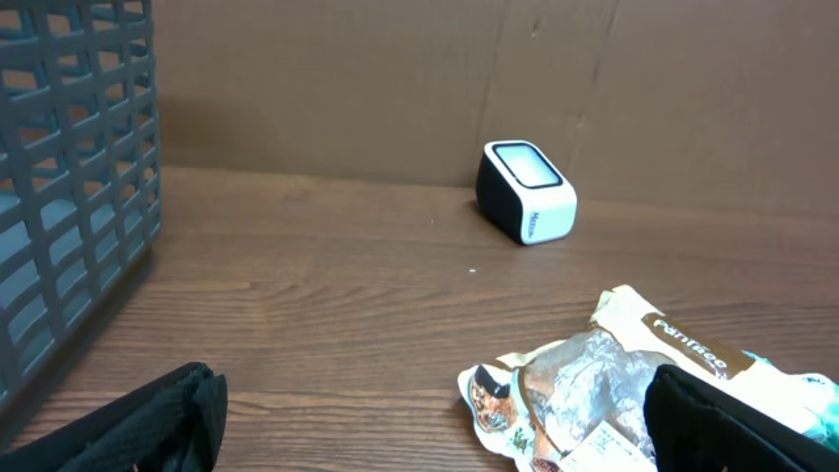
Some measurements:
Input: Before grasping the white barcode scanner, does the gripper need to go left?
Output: No
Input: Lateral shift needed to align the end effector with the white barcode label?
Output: Right by 4.3 inches
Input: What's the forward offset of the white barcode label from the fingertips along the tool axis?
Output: Roughly 3.8 inches
